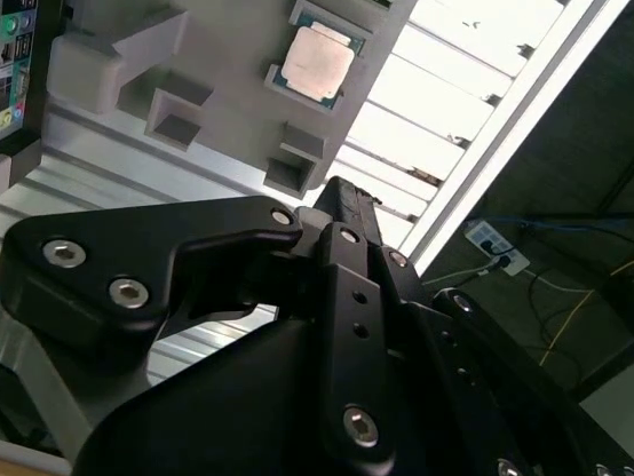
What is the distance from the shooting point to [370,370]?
75 millimetres

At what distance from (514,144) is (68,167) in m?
0.377

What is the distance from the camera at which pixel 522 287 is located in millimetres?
1460

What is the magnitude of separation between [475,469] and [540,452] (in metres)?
0.037

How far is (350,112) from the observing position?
34.9cm

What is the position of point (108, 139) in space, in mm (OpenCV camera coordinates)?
(-174, -83, 373)

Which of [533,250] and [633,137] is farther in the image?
[533,250]

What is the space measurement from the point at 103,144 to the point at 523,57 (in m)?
0.339

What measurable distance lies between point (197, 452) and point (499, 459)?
0.045 m

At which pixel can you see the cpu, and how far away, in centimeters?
[319, 66], 31.5 centimeters

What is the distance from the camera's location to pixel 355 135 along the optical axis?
0.364 m

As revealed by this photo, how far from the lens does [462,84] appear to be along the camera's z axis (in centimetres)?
34.0

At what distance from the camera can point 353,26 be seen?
0.305 metres

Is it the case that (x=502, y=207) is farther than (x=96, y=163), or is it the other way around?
(x=502, y=207)

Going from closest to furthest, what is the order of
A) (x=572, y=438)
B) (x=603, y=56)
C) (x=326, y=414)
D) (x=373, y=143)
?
(x=326, y=414) < (x=572, y=438) < (x=373, y=143) < (x=603, y=56)

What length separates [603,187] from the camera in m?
1.246

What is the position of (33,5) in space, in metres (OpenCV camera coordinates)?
(-0.193, -0.158, 0.299)

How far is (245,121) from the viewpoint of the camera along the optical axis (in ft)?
1.161
